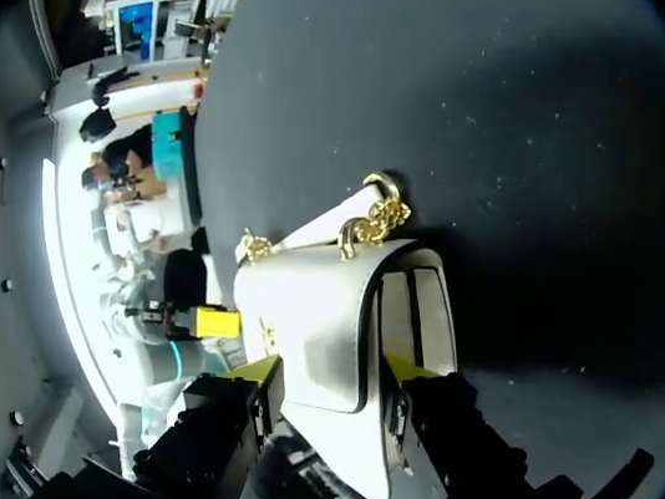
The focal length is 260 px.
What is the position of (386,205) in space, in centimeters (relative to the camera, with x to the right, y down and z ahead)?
(2.4, -2.0, 11.6)

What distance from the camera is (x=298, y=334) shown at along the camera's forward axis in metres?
0.123

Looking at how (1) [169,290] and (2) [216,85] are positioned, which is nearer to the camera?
(1) [169,290]

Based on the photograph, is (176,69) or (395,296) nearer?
(395,296)

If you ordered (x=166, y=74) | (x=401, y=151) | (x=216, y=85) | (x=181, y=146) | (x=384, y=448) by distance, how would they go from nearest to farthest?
(x=384, y=448)
(x=401, y=151)
(x=216, y=85)
(x=181, y=146)
(x=166, y=74)

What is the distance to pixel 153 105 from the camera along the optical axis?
2.295 meters

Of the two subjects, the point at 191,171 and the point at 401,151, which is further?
the point at 191,171

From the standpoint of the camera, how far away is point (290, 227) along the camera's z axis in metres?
0.220

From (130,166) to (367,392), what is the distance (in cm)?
163.6

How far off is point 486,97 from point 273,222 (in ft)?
0.702

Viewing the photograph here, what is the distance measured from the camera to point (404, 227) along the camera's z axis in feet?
0.393

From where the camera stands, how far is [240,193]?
329mm

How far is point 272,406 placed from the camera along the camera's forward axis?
0.277 ft

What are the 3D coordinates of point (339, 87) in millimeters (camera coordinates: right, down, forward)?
(4, -94, 132)

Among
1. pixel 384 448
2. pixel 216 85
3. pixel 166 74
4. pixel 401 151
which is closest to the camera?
pixel 384 448

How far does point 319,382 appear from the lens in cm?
10.8

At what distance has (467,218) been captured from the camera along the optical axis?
0.091 meters

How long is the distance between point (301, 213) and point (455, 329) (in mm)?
137

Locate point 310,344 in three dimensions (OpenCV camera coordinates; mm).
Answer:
(-10, 43, 114)

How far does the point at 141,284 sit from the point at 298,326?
0.320 m

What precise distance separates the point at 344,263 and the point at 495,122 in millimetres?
83

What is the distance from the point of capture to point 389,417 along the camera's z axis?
0.261ft

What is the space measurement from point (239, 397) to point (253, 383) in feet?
0.039
